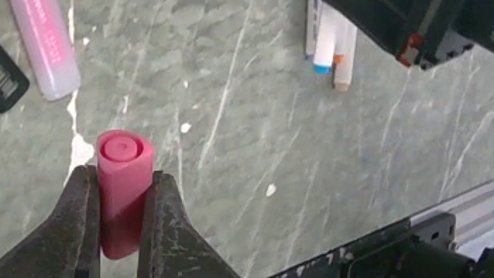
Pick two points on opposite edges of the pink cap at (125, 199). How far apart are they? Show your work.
Physical size ~ 2.8 cm
Edges: (125, 130), (125, 256)
Apparent size = 256 - 130 = 126 px
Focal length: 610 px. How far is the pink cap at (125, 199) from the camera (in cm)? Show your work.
Distance from the camera = focal length * physical size / apparent size = 610 * 2.8 / 126 = 13.6 cm
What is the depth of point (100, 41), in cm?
35.0
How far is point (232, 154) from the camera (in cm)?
43.4
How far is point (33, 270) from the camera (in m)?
0.084
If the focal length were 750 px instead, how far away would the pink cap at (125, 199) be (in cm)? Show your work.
Distance from the camera = focal length * physical size / apparent size = 750 * 2.8 / 126 = 16.7 cm
